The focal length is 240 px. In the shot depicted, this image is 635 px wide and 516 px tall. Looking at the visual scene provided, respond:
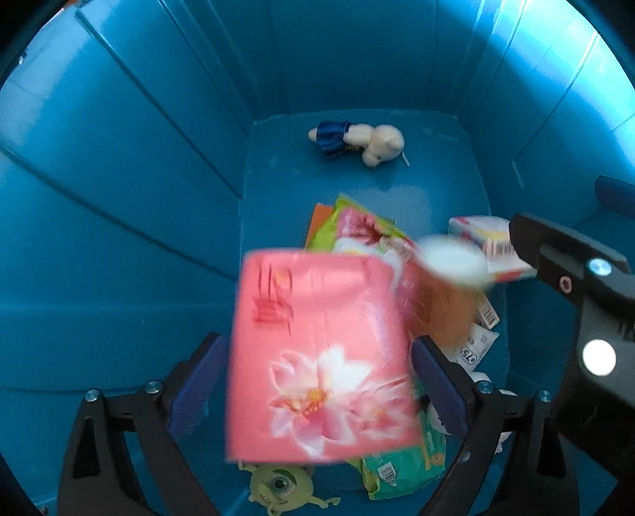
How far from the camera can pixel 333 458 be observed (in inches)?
3.47

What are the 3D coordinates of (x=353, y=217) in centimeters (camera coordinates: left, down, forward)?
(-3.1, -4.3, 20.4)

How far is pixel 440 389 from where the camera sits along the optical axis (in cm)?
7.7

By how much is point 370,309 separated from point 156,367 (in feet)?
0.470

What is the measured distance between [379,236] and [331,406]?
143 millimetres

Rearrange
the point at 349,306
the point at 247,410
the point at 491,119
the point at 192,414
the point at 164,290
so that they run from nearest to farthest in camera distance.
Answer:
1. the point at 192,414
2. the point at 247,410
3. the point at 349,306
4. the point at 164,290
5. the point at 491,119

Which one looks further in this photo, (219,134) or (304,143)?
(304,143)

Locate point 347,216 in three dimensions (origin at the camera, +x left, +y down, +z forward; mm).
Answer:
(-26, -44, 205)

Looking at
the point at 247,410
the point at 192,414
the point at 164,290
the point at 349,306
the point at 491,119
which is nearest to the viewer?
the point at 192,414

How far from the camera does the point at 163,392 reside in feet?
0.211

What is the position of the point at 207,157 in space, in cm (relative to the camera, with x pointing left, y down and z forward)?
(10.5, -10.5, 20.0)

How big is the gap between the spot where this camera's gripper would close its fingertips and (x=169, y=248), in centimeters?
12.2

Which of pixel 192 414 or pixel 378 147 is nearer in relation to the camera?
pixel 192 414

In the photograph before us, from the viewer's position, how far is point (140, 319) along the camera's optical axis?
12.3 centimetres

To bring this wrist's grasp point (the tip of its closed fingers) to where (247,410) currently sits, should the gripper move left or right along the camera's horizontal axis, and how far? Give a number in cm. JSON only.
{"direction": "left", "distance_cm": 3.3}

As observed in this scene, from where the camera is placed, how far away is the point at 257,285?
12.6 cm

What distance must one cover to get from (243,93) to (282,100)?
5.4cm

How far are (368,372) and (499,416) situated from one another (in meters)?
0.068

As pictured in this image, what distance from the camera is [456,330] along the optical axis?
14.7cm

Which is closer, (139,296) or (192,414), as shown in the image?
(192,414)

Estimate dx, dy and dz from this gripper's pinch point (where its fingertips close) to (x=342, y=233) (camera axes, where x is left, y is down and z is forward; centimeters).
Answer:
(-2.1, -6.3, 7.1)

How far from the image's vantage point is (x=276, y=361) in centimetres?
11.2

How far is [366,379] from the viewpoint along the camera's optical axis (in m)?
0.107

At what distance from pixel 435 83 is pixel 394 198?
0.186 meters

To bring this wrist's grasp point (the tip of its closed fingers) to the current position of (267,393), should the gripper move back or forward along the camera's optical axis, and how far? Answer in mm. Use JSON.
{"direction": "back", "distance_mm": 27}

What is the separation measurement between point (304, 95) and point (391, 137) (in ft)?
0.449

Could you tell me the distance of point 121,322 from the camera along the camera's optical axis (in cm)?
10.7
